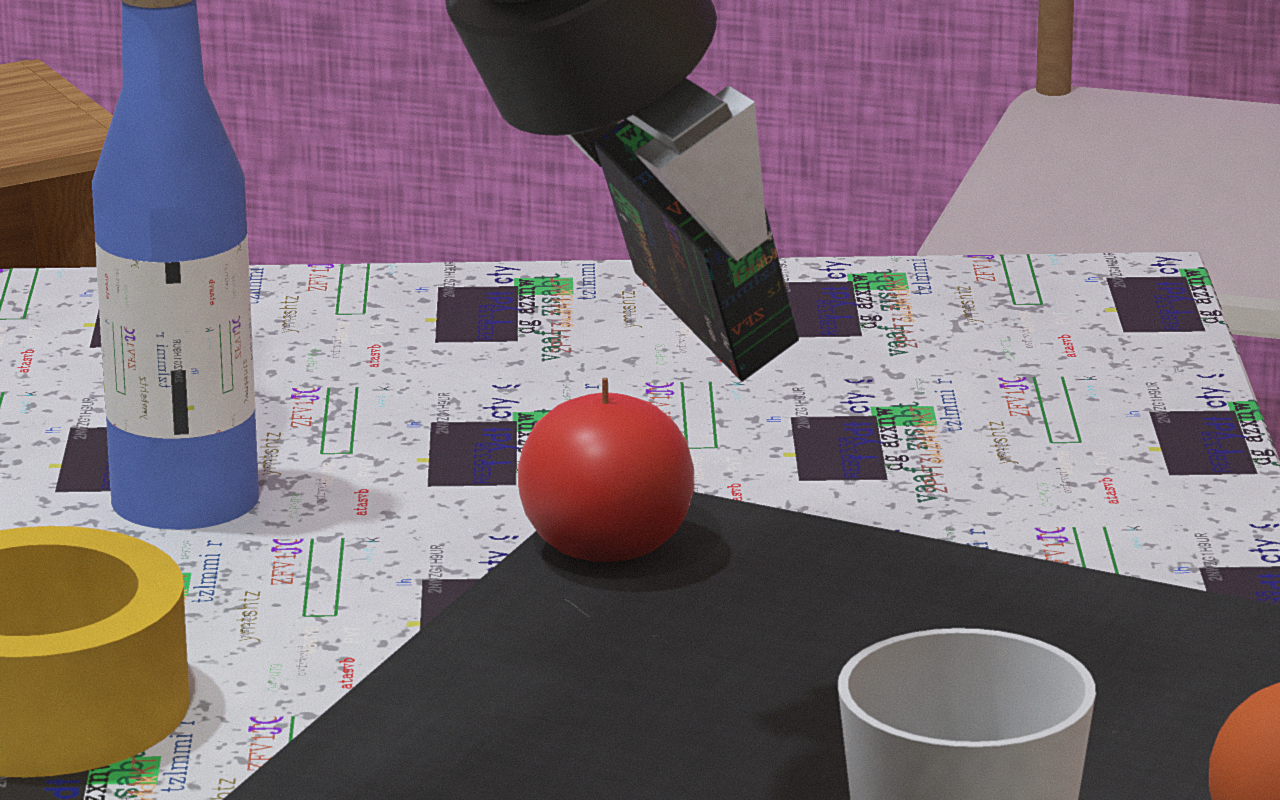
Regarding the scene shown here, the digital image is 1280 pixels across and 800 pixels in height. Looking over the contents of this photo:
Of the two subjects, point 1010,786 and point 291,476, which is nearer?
point 1010,786

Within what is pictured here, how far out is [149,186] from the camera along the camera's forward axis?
1694mm

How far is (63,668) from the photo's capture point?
1.55 m

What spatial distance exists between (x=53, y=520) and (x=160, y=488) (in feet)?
0.16

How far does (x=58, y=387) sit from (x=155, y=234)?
0.20 m

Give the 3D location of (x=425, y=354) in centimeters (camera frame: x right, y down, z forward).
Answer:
(-9.4, -2.0, 191.2)

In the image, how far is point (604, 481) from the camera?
1680mm

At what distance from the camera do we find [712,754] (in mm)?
1572

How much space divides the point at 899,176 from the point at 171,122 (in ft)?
7.35

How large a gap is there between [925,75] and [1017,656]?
2.47 metres

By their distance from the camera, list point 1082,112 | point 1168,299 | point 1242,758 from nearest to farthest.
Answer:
1. point 1242,758
2. point 1168,299
3. point 1082,112

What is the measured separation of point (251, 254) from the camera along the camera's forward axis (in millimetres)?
4109

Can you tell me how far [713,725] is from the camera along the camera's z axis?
62.69 inches

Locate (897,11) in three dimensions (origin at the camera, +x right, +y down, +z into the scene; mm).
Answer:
(226, -340, 3833)

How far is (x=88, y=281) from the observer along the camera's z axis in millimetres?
1993

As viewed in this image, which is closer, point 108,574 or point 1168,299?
point 108,574

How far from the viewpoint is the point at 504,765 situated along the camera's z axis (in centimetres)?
156.5
